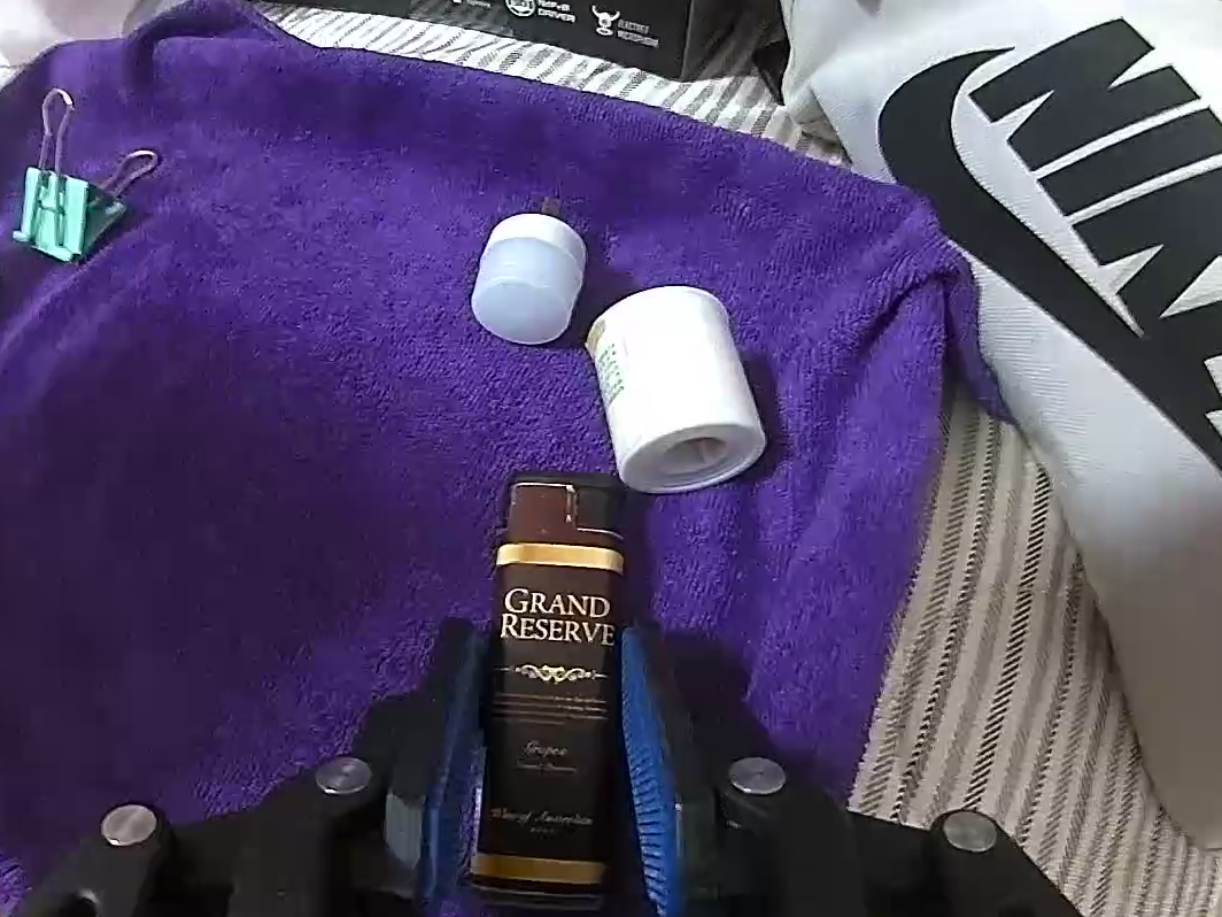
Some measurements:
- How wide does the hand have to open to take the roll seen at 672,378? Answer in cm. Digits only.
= 2.6
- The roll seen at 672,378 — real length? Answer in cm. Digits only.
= 4.0
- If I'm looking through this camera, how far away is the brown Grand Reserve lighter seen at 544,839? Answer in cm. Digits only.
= 10.4
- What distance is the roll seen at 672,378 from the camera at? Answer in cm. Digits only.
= 12.4
